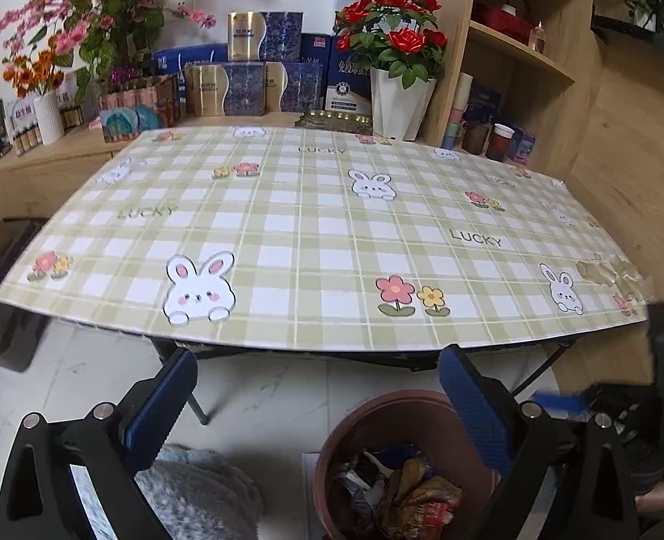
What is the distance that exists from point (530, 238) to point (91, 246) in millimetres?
661

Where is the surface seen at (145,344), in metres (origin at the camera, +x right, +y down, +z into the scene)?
(-0.525, 0.216, 0.713)

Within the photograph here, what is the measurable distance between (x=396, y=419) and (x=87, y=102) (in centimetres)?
139.4

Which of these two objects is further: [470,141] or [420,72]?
[470,141]

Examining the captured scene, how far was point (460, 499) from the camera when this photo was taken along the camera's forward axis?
1.023ft

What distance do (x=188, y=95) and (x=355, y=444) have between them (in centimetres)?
100.7

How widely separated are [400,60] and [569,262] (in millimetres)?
546

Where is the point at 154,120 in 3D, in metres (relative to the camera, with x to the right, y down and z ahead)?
(-0.457, -0.387, 0.606)

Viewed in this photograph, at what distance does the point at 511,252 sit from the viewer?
390 mm

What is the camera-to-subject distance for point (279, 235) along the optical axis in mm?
344

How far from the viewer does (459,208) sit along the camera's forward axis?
18.04 inches

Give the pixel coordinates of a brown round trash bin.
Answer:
(357, 430)

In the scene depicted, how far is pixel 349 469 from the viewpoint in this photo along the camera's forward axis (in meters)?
0.388

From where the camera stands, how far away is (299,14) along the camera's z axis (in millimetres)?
598

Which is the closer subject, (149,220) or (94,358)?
(149,220)

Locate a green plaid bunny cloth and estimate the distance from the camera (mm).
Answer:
(308,230), 358 mm

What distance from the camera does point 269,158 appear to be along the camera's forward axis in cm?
49.4

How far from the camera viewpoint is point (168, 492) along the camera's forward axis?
147 mm

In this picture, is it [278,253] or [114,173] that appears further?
[114,173]
